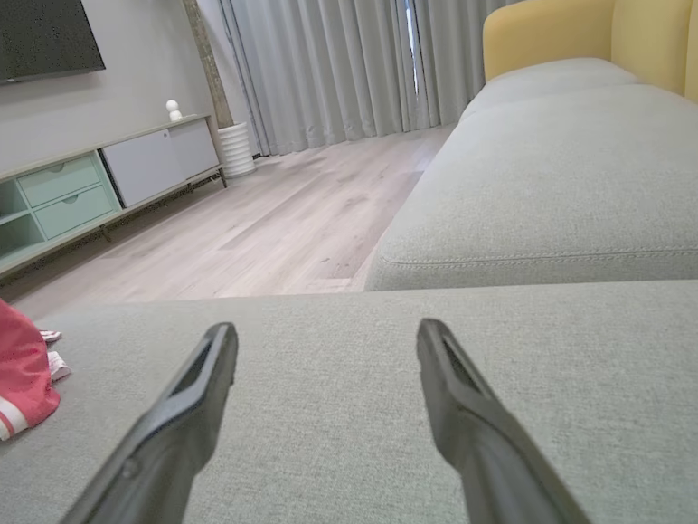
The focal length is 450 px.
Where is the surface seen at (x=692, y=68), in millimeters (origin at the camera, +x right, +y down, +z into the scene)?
(883, -497, 1217)

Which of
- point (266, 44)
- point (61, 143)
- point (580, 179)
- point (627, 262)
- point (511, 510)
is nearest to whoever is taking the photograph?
point (511, 510)

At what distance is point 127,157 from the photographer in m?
2.353

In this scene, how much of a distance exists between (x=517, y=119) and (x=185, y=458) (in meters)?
1.163

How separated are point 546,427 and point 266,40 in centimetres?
404.2

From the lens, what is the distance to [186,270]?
5.625ft

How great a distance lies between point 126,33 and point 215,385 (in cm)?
339.8

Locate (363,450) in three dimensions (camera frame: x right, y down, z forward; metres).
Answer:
(0.008, 0.095, 0.219)

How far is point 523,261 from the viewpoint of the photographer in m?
0.507

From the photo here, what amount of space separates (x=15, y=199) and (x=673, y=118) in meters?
2.281

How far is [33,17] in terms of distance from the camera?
2.202m

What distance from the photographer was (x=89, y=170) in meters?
2.153

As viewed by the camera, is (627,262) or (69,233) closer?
(627,262)

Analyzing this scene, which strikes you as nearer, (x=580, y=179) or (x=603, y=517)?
(x=603, y=517)

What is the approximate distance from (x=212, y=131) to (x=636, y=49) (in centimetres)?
238.9

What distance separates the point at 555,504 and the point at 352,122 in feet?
12.791

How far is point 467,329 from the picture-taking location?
0.308 meters

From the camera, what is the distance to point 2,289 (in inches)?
80.38

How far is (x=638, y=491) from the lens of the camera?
0.571 ft

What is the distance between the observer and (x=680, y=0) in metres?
1.267

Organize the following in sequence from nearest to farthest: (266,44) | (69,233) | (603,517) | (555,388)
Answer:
(603,517) < (555,388) < (69,233) < (266,44)

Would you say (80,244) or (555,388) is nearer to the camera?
(555,388)

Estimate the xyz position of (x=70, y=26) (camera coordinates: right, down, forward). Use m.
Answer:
(-1.504, -1.270, 2.384)
